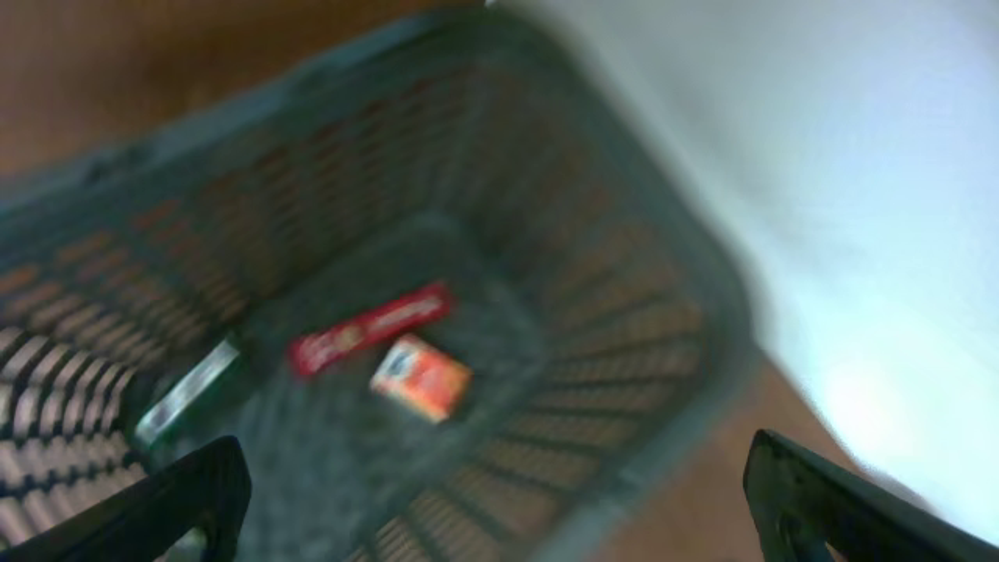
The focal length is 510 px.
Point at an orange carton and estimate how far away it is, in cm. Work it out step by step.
Position in the image: (422, 377)
Endpoints: (386, 358), (457, 399)
Size in pixels = sqrt((457 - 386)^2 + (399 - 358)^2) = 82 px
True size ≈ 7.7 cm
Depth = focal length * true size / size in pixels = 510 * 7.7 / 82 = 47.9 cm
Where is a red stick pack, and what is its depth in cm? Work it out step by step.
Position in the image: (417, 306)
Endpoints: (291, 363), (447, 292)
Size in pixels = sqrt((447 - 291)^2 + (363 - 292)^2) = 171 px
True size ≈ 16.4 cm
Depth = focal length * true size / size in pixels = 510 * 16.4 / 171 = 48.9 cm
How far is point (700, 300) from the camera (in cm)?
33.8
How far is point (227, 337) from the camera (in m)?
0.459
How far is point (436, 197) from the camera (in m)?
0.521
